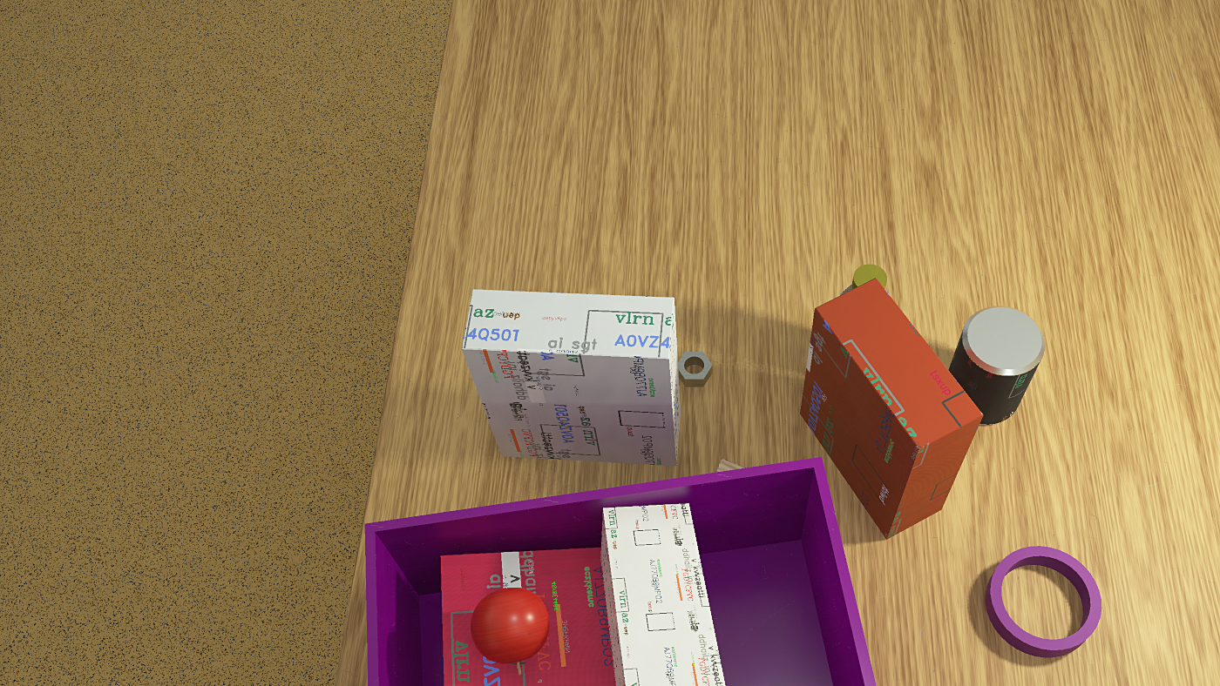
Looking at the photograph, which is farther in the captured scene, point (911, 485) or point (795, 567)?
point (795, 567)

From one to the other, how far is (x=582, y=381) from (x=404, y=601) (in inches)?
9.91

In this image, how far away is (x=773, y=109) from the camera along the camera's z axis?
1376 millimetres

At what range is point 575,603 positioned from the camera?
0.990 meters

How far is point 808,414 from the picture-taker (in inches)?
45.35

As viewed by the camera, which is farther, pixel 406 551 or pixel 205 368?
pixel 205 368

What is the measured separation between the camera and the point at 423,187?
1357 mm

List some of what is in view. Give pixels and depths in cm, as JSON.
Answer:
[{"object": "box", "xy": [577, 374], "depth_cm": 101.0}]

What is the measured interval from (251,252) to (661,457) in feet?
5.281

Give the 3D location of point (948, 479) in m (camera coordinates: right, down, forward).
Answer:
(0.299, 0.121, 1.041)

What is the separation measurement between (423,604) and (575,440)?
209 mm

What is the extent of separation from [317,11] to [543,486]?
6.684 feet

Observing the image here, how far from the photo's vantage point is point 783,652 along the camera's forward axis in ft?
3.464

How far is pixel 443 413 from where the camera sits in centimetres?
120.7

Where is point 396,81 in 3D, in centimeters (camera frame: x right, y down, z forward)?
(-49.1, -60.3, 271.2)

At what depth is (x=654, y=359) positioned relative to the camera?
97.4 centimetres

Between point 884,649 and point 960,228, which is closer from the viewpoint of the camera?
point 884,649

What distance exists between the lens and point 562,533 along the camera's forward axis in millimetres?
1019
